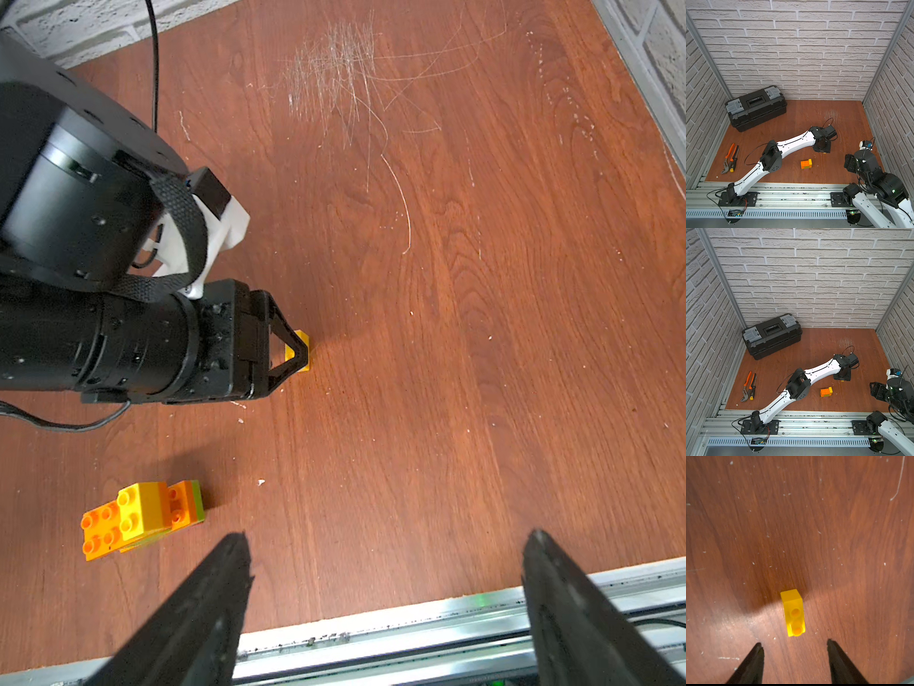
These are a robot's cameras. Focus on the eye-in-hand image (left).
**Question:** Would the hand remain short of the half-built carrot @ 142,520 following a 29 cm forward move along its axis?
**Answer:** No.

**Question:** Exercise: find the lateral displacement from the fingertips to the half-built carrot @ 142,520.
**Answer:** Left 177 mm.

